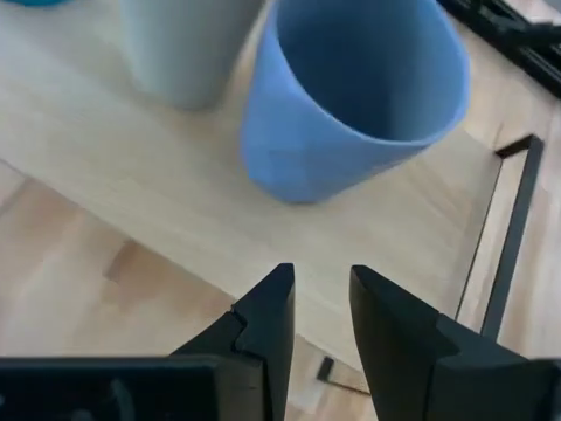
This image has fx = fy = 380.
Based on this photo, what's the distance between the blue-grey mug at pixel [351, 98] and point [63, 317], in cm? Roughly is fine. Roughly 27 cm.
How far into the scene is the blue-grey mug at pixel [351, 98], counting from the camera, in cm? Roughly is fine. The blue-grey mug at pixel [351, 98] sits about 21 cm away.
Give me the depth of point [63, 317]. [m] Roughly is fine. I'd say 0.30 m.
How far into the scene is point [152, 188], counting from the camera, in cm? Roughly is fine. Estimated at 20 cm.
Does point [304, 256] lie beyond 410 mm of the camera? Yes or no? No
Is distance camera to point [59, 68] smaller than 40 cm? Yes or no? Yes
